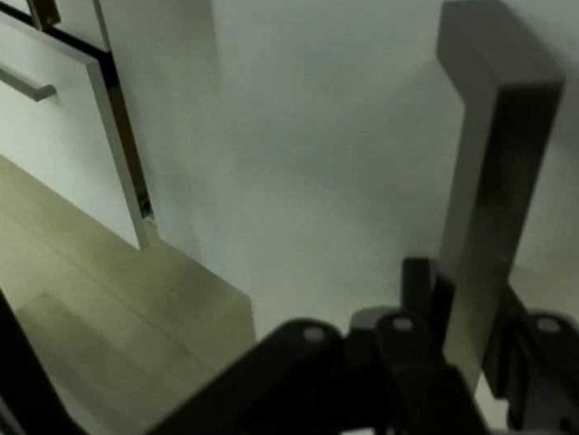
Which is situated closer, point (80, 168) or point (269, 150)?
point (269, 150)

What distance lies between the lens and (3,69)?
1.009 meters

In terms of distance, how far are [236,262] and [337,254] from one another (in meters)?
0.771

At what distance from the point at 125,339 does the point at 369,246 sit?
967mm

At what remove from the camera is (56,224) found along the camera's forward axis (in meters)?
1.280

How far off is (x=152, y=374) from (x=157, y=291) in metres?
0.175

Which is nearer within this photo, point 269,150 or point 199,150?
point 269,150

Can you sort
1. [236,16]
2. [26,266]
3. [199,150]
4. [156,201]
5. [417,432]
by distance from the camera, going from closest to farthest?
[417,432]
[236,16]
[199,150]
[156,201]
[26,266]

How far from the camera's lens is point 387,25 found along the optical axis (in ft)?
0.541

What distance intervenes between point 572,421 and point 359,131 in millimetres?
109

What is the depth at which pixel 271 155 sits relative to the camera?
0.635ft

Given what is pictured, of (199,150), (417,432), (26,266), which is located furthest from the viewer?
(26,266)

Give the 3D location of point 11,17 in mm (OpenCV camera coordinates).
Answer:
(-403, -290, 918)

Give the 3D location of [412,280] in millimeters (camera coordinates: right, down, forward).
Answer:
(31, 16, 150)

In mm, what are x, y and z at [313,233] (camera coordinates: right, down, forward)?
(8, 5, 199)

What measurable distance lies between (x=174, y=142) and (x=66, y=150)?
26.7cm

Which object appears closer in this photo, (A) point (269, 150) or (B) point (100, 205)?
(A) point (269, 150)

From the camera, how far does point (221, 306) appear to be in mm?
1124

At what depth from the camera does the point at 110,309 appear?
112.9cm

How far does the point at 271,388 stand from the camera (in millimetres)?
104

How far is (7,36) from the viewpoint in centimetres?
93.3

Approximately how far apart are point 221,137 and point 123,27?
184 mm

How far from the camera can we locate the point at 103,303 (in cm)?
114.1
